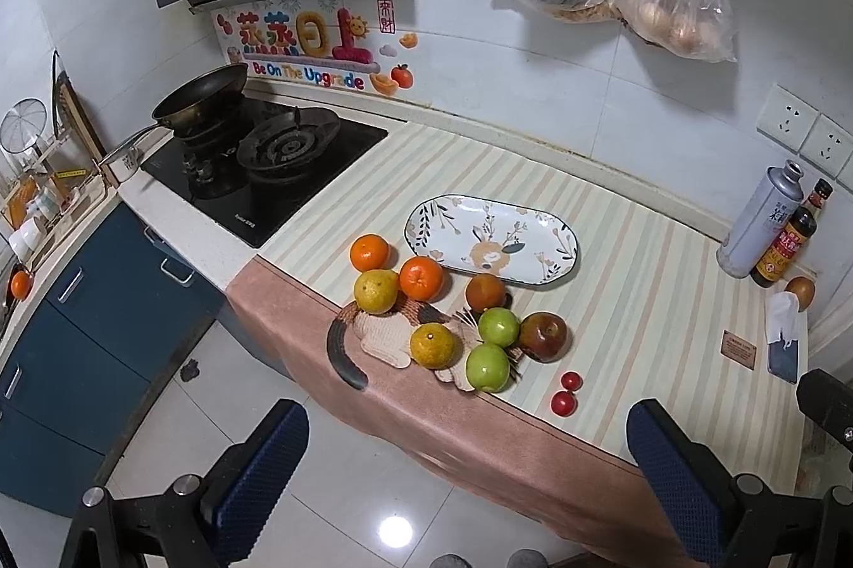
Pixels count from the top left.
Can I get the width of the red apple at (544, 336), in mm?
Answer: 69 mm.
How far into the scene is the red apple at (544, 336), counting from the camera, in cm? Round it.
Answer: 49 cm.
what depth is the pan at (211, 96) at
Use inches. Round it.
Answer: 29 in.
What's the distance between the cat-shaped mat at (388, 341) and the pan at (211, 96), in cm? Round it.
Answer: 80 cm.
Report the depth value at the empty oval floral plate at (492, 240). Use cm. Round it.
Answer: 64 cm.
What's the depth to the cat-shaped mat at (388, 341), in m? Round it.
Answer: 0.54 m.
